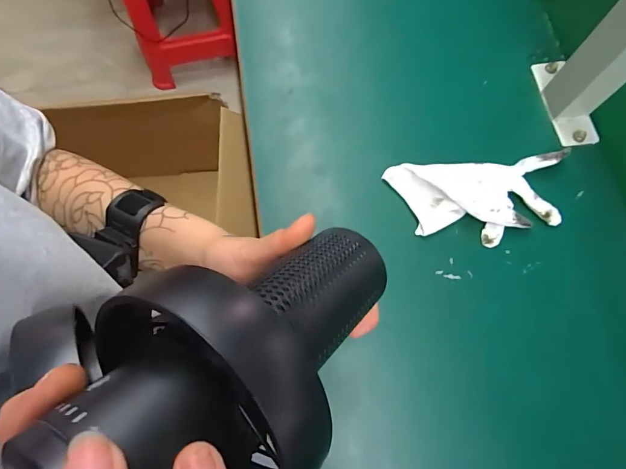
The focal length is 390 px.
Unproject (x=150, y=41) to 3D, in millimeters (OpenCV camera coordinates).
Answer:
(-468, -554, 1121)

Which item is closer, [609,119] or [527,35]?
[609,119]

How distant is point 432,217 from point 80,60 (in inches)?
57.32

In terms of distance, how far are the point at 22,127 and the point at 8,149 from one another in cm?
3.7

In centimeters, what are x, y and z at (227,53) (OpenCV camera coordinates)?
(-26.0, -55.2, 118.5)

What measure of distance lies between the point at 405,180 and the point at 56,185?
30.4 centimetres

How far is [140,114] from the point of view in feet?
3.041

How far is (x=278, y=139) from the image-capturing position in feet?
1.299

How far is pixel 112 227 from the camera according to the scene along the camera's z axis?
318mm

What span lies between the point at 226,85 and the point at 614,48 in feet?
3.836

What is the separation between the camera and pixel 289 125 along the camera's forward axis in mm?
398

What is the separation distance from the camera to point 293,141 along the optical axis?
39.6 cm

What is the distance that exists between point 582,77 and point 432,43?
0.549ft

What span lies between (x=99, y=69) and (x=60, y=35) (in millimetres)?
212

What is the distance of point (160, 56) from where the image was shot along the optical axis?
1.175 meters

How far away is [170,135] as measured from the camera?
0.952 metres

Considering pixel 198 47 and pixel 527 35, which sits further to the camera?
pixel 198 47

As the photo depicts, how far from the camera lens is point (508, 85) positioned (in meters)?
0.418

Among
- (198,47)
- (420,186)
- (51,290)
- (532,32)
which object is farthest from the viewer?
(198,47)

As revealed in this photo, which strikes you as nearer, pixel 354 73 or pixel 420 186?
pixel 420 186

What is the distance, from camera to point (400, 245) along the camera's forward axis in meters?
0.428

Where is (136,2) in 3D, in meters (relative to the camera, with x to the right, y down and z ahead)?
(-0.471, -0.618, 1.039)

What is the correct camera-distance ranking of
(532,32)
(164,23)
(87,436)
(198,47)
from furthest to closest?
(164,23) > (198,47) > (532,32) > (87,436)
